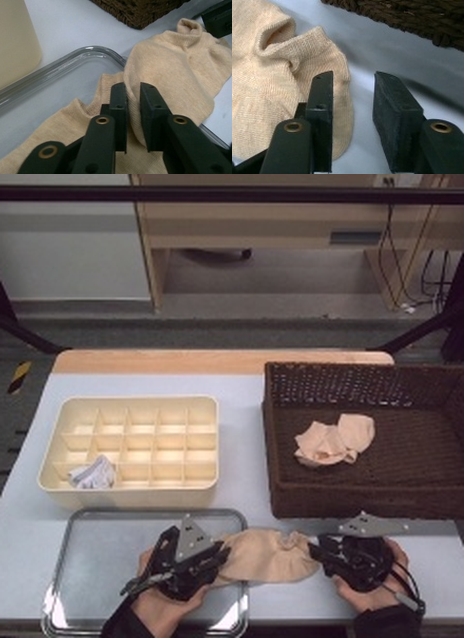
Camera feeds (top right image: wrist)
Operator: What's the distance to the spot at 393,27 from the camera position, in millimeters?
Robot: Roughly 131 millimeters.
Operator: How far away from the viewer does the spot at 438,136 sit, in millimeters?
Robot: Roughly 64 millimeters.
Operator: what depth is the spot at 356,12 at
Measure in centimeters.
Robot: Roughly 13.9 centimeters.
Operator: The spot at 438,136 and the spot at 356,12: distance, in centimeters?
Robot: Roughly 9.7 centimeters.
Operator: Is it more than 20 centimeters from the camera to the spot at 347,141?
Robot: No.
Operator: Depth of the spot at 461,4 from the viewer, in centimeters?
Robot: Roughly 9.8 centimeters.
